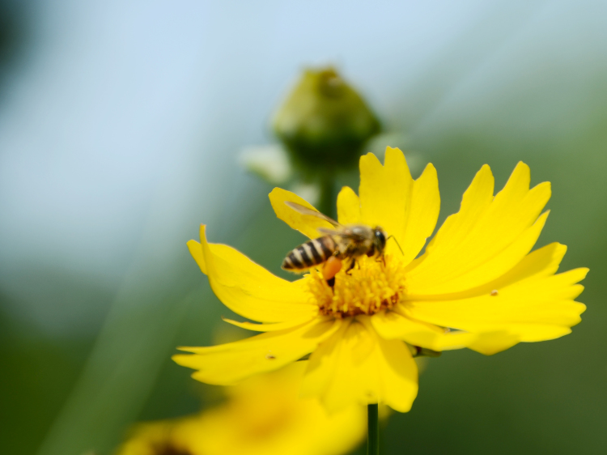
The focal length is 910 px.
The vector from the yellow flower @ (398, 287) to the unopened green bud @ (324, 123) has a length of 4.1 cm.
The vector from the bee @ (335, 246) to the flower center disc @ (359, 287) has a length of 0.7 cm.
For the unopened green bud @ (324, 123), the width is 1.5 cm.
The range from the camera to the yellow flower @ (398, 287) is 10.4 cm.
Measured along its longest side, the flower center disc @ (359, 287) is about 1.0 cm.
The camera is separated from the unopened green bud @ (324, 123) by 13.6 cm.
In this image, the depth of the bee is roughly 10.8 cm.
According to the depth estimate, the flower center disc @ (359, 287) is 10.4 cm from the camera.
